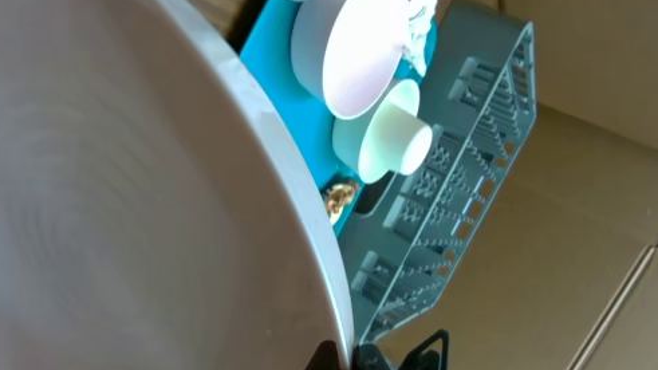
Which is at less depth: the surface at (30, 90) or the surface at (630, 284)? Answer in JSON.
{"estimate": "surface at (30, 90)"}
Judge whether the surface at (0, 23) lies more than 0.22m away from the camera. Answer in JSON.
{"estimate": false}
Judging from the image, how far is the surface at (326, 203) from the surface at (499, 317)? Report lengths in m. Answer in JSON.
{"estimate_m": 0.789}
Which is nearer in depth, the surface at (422, 302) or the surface at (26, 81)? Answer in JSON.
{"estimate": "surface at (26, 81)"}
